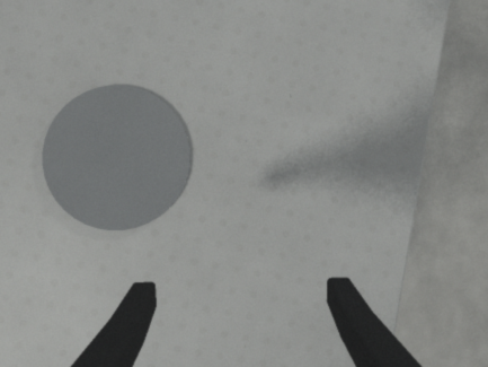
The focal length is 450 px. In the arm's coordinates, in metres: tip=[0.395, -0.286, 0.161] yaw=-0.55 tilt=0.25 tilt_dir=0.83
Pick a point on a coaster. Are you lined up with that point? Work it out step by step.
Coaster: at (116, 157)
Spot straight below the gripper: (231, 243)
Gap right in the picture ≈ -0.068 m
Gap up in the picture ≈ 0.054 m
Picture right, in the arm's axes = (cos(yaw), sin(yaw)) = (cos(-0.55), sin(-0.55)) = (0.853, -0.523)
Picture up, in the arm's axes = (-sin(yaw), cos(yaw)) = (0.523, 0.853)
Move = gap right × picture right + gap up × picture up = -0.068 × (0.853, -0.523) + 0.054 × (0.523, 0.853) = (-0.030, 0.082) m
Target = tip + move = (0.395, -0.286) + (-0.030, 0.082) = (0.365, -0.204) m
Distance to move = √((-0.030)² + 0.082²) = 0.087 m
Lined up (within 0.02 m)? 0.087 ≥ 0.02, so no
